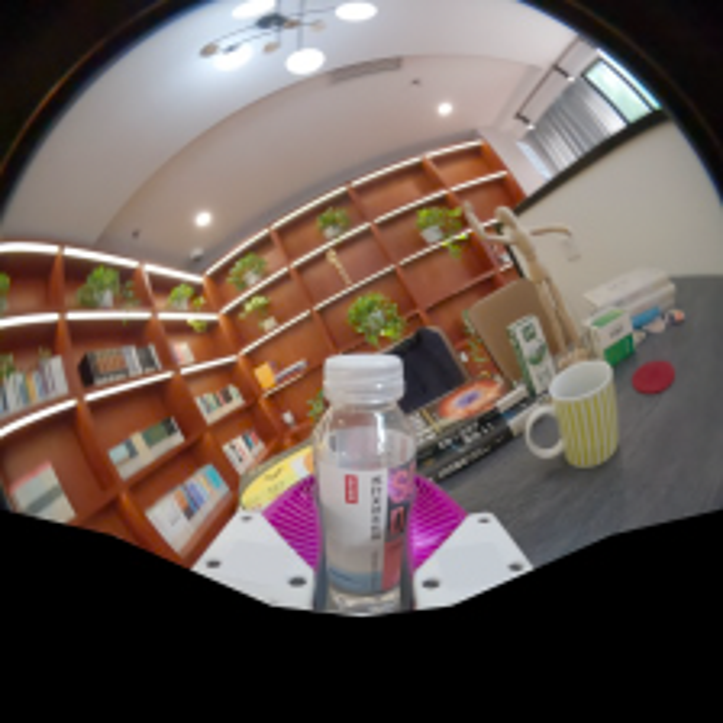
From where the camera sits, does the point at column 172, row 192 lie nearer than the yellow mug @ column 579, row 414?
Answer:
no
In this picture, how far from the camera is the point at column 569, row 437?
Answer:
23.3 cm
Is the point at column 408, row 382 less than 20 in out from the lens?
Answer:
no
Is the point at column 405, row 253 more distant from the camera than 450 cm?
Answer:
no
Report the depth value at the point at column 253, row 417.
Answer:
259.0 cm
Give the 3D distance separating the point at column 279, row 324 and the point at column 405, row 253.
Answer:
131.2 cm
